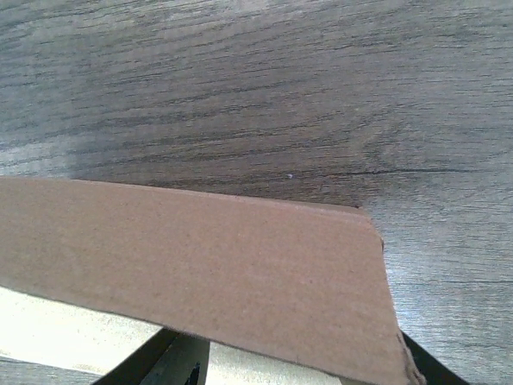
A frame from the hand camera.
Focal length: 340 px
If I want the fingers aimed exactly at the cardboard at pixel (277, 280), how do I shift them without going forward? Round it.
left: 0.00 m, up: 0.02 m
